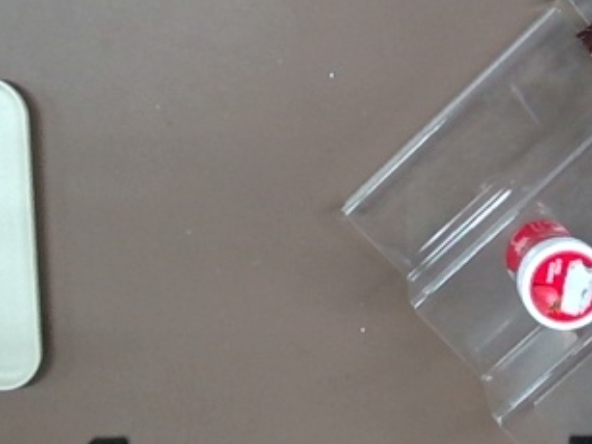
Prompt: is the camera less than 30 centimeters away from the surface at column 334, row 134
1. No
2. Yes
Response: 1

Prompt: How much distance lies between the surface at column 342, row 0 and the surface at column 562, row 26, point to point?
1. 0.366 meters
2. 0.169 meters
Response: 2

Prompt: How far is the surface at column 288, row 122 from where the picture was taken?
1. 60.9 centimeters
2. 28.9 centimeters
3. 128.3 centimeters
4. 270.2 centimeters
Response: 1

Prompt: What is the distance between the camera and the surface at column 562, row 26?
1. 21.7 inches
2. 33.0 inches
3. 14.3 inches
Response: 1

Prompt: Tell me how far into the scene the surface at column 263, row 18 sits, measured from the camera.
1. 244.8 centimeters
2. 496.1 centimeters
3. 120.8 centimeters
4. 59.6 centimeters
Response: 4

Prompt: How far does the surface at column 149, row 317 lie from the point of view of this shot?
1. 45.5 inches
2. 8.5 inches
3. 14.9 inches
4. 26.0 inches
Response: 4

